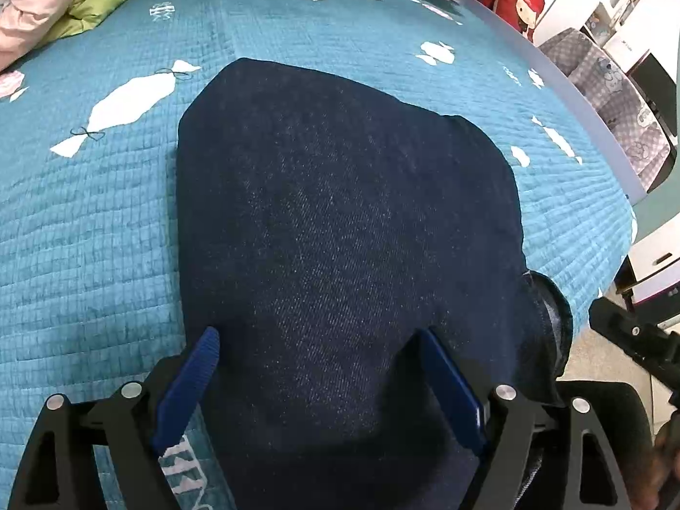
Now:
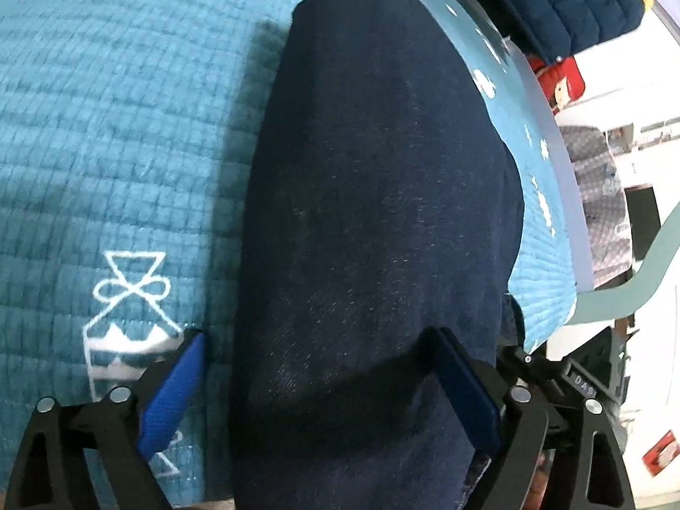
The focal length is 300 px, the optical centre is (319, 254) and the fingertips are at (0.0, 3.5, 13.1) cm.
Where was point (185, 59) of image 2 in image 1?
[120, 229]
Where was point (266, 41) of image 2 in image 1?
[178, 168]
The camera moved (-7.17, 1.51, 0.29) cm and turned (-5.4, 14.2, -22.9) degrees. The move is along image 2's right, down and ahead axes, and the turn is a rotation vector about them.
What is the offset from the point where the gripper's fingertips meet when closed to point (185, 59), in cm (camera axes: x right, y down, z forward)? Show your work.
Same point in image 1: (120, 229)
Lens distortion: too large to triangulate
Depth: about 11.6 cm
Right of the camera: about -6.8 cm
Down from the camera: about -9.8 cm
Offset = (right, down, depth) - fingertips = (-6.8, -9.8, 11.6) - (0.0, 3.5, 13.1) = (-6.8, -13.3, -1.5) cm
Between the fingers? no
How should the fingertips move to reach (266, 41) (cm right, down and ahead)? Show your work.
Same point in image 1: (178, 168)
Lens distortion: noticeable, but triangulation still works here
Without the rotation = (178, 168) rotated by (5.4, -14.2, 22.9) degrees = (130, 46)
Shift in x = 130 - 266 = -136 px
Pixels from centre = 130 - 319 = -189 px
Depth = (focal length * move right - pixels from centre * move ahead) / shift = (300 * (-7.17) - (-189) * 0.29) / (-136) = (-2151 - (-54.81)) / (-136) = -2096.19 / (-136) = 15.4 cm
Right of the camera: about -3.4 cm
Down from the camera: about -13.7 cm
Offset = (right, down, depth) - fingertips = (-3.4, -13.7, 15.4) - (0.0, 3.5, 13.1) = (-3.4, -17.2, 2.3) cm
Between the fingers? no
